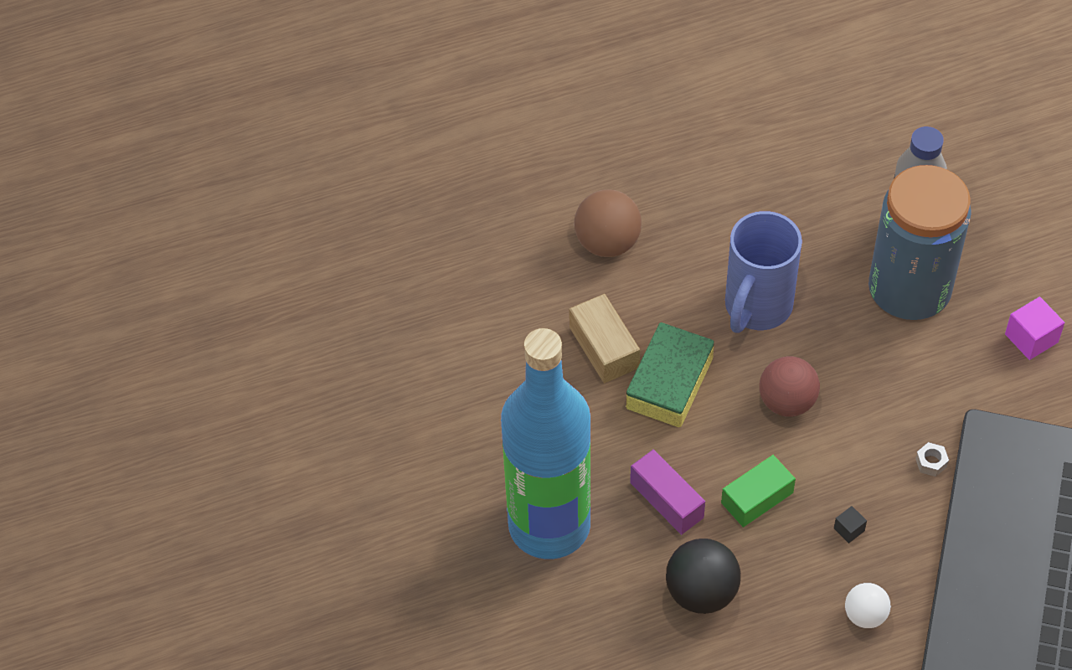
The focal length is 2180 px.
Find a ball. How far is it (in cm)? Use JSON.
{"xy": [703, 575], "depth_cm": 190.1}
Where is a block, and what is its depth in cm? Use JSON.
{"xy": [850, 524], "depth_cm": 197.3}
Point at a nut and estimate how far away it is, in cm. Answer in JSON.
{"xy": [933, 452], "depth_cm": 202.9}
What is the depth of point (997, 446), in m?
2.024
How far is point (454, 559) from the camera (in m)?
1.986
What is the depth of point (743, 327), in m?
2.082
